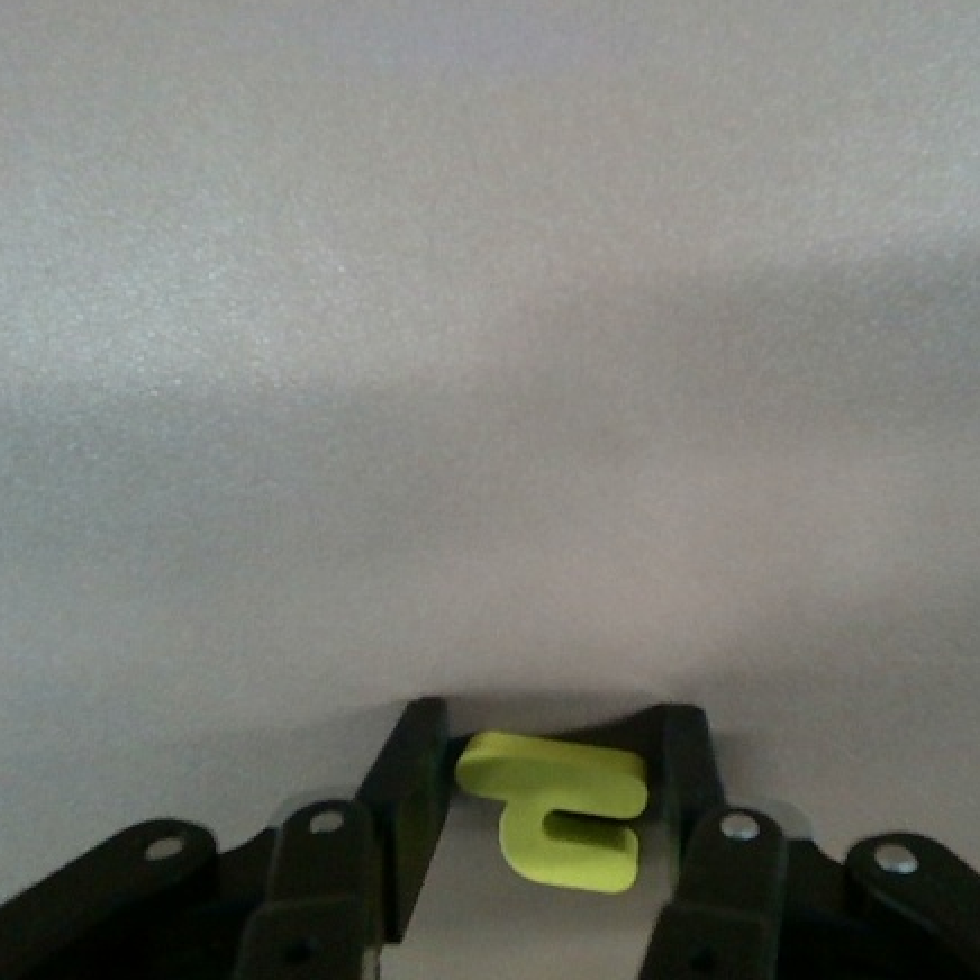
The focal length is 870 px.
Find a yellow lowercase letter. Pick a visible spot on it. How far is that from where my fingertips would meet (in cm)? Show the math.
Where the fingertips would meet: at (550, 779), depth ≈ 16.4 cm
Yellow lowercase letter: at (551, 803), depth ≈ 15.0 cm
Forward = object depth - fingertip depth = 15.0 - 16.4 = -1.4 cm
Right of the fingertips ≈ 0.1 cm
Down from the fingertips ≈ -0.1 cm
Distance = √(forward² + right² + down²) = √((-1.4)² + 0.1² + (-0.1)²) = 1.4 cm
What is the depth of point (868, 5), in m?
0.136
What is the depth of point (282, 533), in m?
0.151
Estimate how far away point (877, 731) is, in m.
0.154
